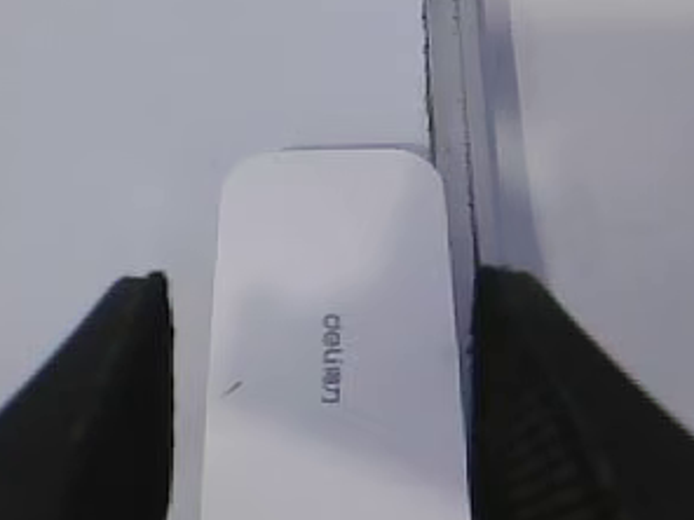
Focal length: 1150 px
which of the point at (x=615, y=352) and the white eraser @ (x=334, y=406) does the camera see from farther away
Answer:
the point at (x=615, y=352)
